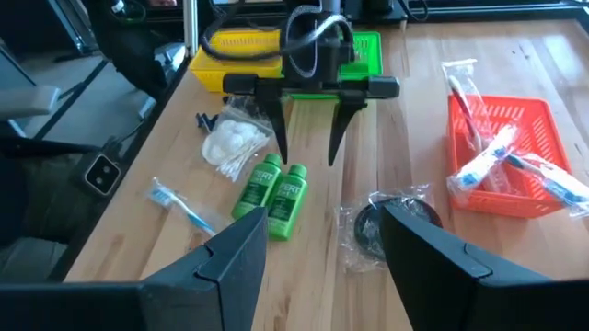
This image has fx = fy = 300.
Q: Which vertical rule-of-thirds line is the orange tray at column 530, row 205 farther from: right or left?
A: Left
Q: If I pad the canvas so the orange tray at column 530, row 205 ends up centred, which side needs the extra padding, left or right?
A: Right
